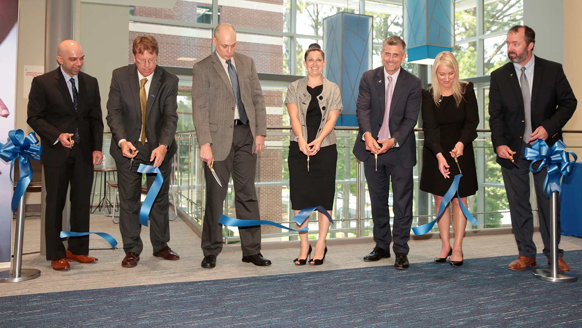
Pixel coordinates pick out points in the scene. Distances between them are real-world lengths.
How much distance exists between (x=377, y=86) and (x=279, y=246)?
169 centimetres

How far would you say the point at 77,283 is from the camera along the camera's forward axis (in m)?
3.27

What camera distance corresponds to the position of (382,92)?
379cm

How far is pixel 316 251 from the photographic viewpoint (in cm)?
384

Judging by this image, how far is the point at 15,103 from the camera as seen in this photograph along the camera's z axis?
347cm

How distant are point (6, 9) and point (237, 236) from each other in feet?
8.21

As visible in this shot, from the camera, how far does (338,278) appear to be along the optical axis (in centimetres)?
339

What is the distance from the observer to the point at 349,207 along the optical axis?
599cm

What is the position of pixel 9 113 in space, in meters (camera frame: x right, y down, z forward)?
(-1.96, -0.35, 3.52)

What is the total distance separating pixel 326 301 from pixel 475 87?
10.2 meters

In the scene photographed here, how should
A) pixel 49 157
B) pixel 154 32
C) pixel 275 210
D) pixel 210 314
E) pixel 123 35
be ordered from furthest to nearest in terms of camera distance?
1. pixel 154 32
2. pixel 123 35
3. pixel 275 210
4. pixel 49 157
5. pixel 210 314

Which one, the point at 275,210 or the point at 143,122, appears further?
the point at 275,210

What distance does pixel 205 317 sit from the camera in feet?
8.41

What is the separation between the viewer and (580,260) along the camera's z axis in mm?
4031

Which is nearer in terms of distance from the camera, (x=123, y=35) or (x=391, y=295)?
(x=391, y=295)

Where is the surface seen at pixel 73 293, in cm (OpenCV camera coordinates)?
(-129, 77, 299)

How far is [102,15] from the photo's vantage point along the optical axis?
8.09m

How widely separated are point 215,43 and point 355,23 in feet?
7.09

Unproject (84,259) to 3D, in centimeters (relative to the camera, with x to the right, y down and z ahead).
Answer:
(-158, 73, 387)

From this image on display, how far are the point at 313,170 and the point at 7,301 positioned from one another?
211 centimetres

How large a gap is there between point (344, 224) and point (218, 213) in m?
2.19

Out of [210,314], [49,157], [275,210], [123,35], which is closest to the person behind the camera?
[210,314]
